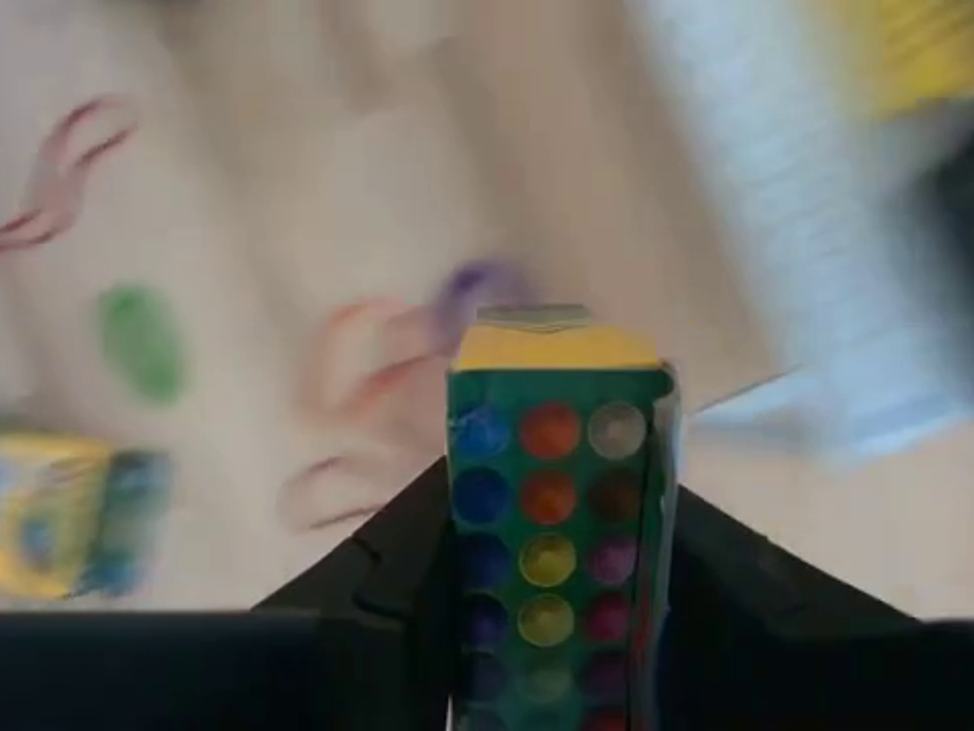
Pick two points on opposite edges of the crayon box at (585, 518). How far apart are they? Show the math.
Actual size: about 2.6 cm
Endpoints: (453, 518), (672, 518)
Size in the image = 672 - 453 = 219 px
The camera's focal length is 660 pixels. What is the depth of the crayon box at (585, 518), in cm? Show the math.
Distance = focal length * actual size / size in the image = 660 * 2.6 / 219 = 7.8 cm
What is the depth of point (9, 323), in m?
0.33
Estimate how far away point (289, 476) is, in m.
0.34
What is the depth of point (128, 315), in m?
0.33
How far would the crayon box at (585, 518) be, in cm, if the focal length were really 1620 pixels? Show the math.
Distance = focal length * actual size / size in the image = 1620 * 2.6 / 219 = 19.2 cm
